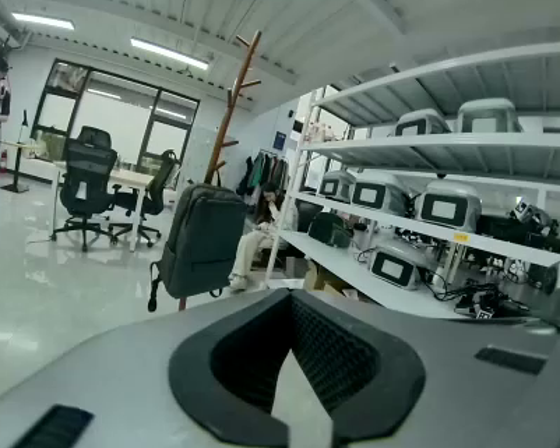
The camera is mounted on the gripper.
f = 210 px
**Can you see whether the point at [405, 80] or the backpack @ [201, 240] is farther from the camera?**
the point at [405, 80]

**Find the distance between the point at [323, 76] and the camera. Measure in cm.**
about 265.4 cm

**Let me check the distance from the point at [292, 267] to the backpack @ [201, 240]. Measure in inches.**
about 69.7 in

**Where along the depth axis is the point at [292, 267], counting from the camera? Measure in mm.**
about 2389 mm

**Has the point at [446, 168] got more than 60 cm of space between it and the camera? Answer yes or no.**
yes

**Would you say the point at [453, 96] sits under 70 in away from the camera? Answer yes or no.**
yes

